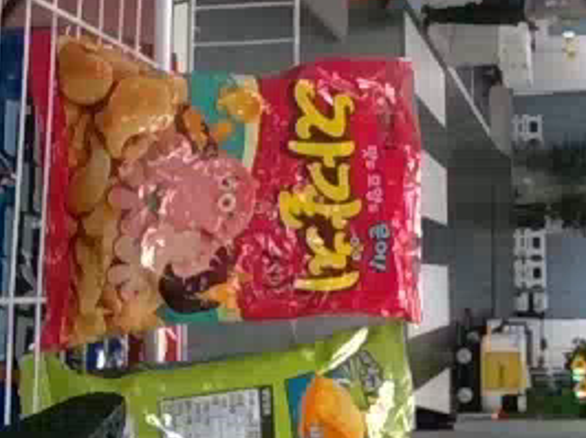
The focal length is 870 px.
Between the surface at (111,282) and the surface at (159,216), the distance is 1.7 inches.
Seen from the camera, the surface at (16,104) lies at a depth of 22.6 inches.
The surface at (16,104) and the surface at (256,234) sit about 6.9 inches from each other.
The distance between the lens and the surface at (256,234) is 20.7 inches.
From the surface at (320,375) to the surface at (547,256) it is 297.2 inches.
The surface at (320,375) sits 21.2 inches from the camera.
The image puts the surface at (159,216) at a depth of 20.0 inches.
The surface at (111,282) is at a depth of 19.9 inches.
